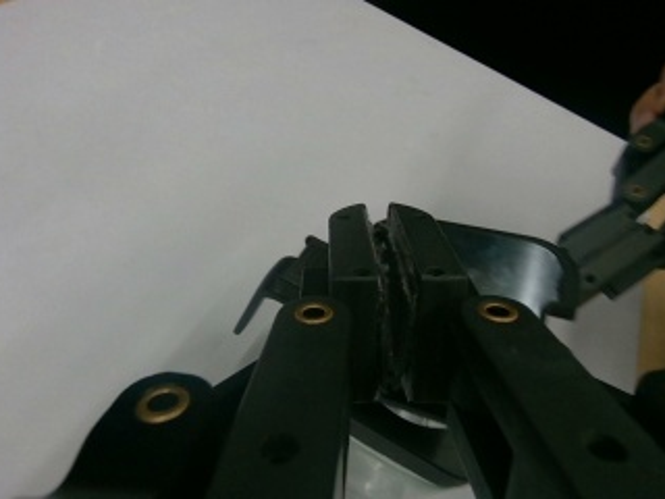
the spot at pixel [198, 90] z distance from camera: 32.6 centimetres
measured distance the spot at pixel [601, 283] to the spot at pixel [213, 267]: 18.4 centimetres
the spot at pixel [80, 127] vs the spot at pixel [144, 366] closest: the spot at pixel [144, 366]
